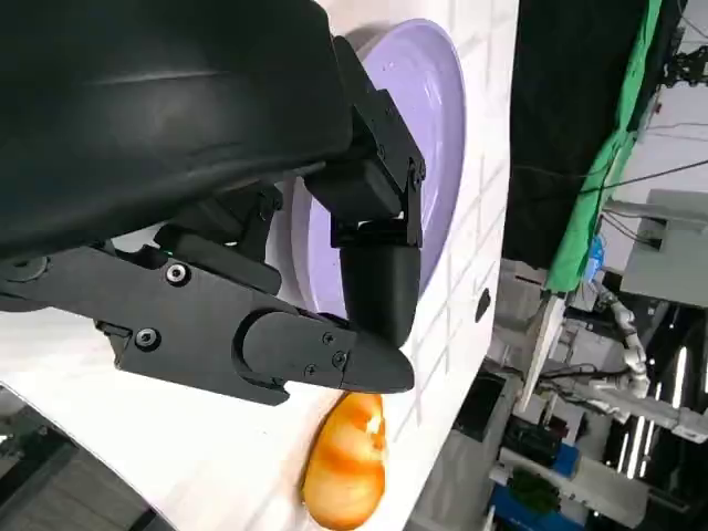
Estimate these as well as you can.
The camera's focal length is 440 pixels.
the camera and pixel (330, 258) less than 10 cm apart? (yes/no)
No.

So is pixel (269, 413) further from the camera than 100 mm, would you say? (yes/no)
Yes.

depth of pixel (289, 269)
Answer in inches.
9.4

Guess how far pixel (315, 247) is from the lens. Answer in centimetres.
24.5

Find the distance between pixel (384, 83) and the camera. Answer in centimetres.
25.6

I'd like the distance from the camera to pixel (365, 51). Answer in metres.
0.206

